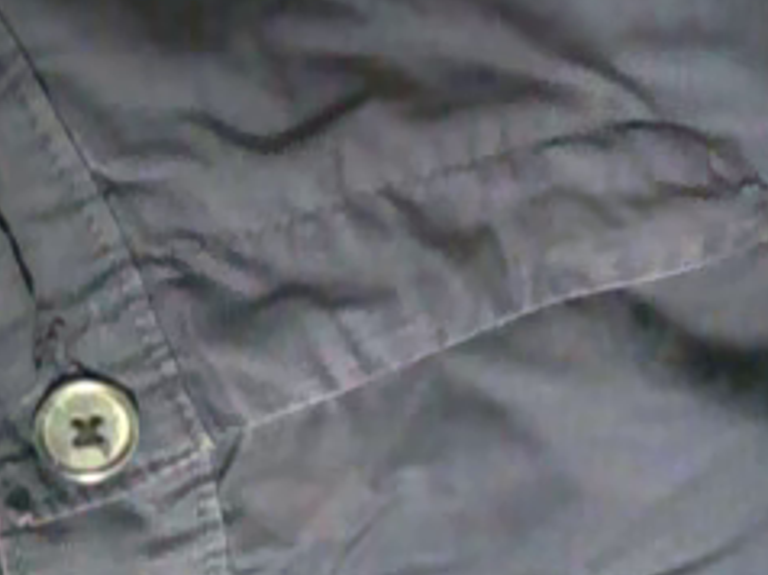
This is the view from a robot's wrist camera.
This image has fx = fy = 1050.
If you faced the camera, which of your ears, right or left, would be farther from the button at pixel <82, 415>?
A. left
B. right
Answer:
A
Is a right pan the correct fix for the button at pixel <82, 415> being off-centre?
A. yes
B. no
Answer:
B
